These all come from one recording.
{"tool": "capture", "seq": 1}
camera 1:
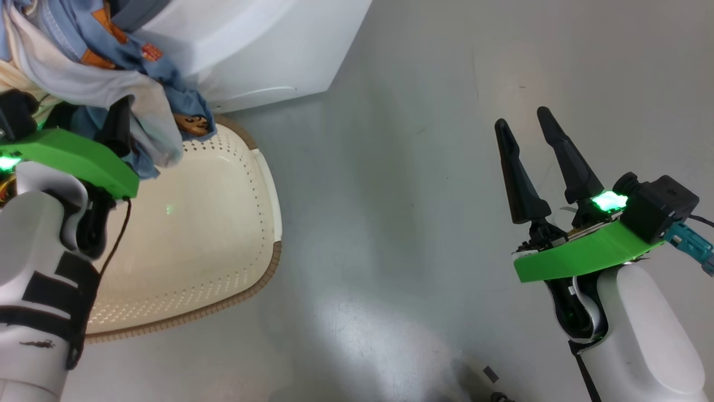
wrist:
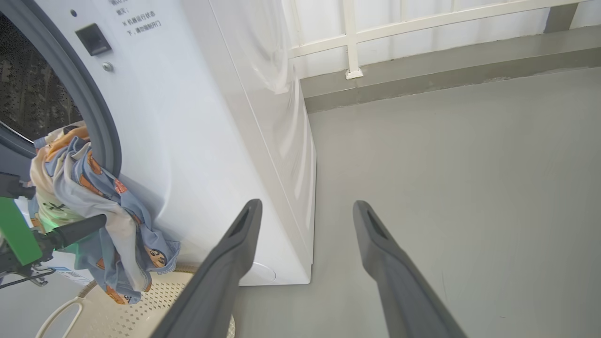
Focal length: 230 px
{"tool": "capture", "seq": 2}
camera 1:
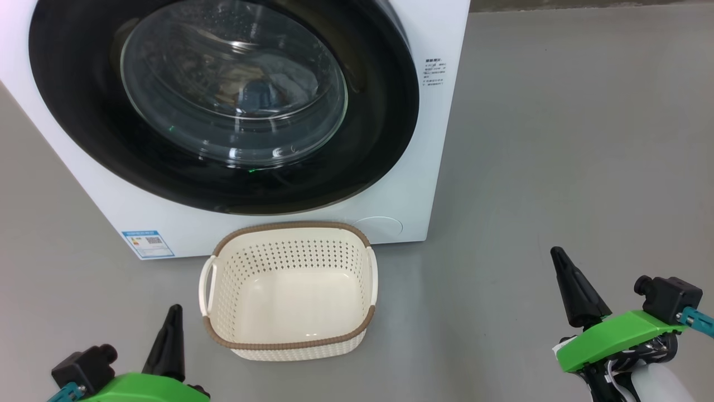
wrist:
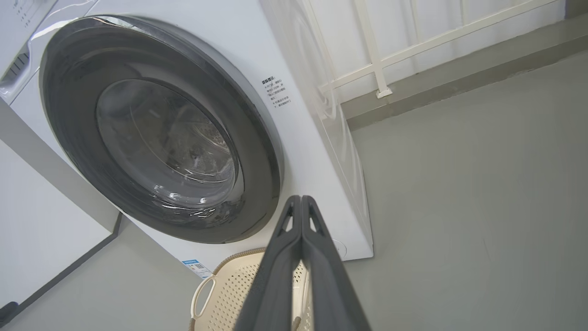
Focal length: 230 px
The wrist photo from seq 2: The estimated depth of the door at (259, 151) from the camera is 0.347 m.
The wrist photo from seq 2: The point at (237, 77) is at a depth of 0.317 m.
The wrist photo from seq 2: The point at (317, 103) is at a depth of 0.405 m.
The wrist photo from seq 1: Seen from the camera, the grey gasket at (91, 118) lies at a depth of 0.222 m.
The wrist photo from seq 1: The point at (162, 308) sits 0.436 m from the camera.
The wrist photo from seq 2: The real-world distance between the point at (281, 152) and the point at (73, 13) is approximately 0.373 m.
